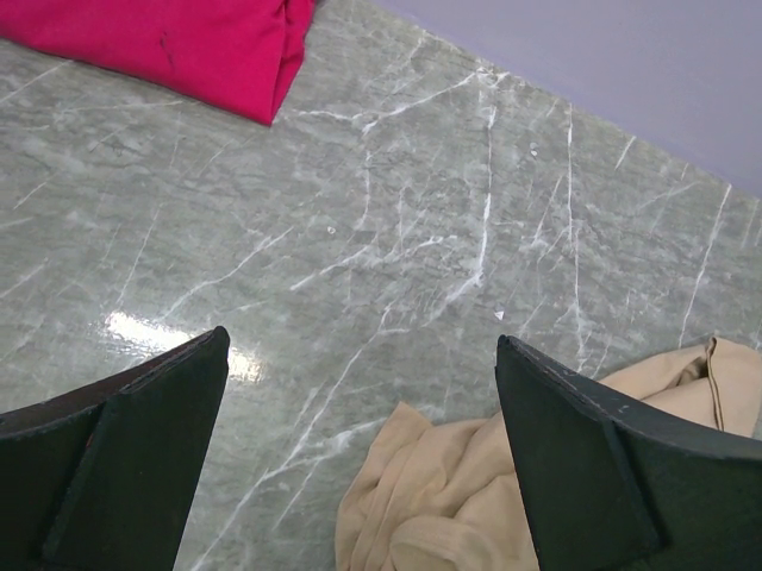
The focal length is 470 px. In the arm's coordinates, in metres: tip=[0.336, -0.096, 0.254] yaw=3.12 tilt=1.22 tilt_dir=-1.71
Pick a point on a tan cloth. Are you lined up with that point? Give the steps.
Tan cloth: at (432, 502)
Where the gripper would land, going straight down: (277, 402)
Gap right in the image ≈ 0.118 m
Gap up in the image ≈ -0.072 m
Image right, in the arm's axes = (cos(yaw), sin(yaw)) = (cos(3.12), sin(3.12)) = (-1.000, 0.022)
Image up, in the arm's axes = (-sin(yaw), cos(yaw)) = (-0.022, -1.000)
Move = gap right × image right + gap up × image up = 0.118 × (-1.000, 0.022) + (-0.072) × (-0.022, -1.000) = (-0.116, 0.075) m
Goal = tip + move = (0.336, -0.096) + (-0.116, 0.075) = (0.220, -0.021) m
Distance to move = √((-0.116)² + 0.075²) = 0.138 m
Lined up (within 0.02 m)? 0.138 ≥ 0.02, so no
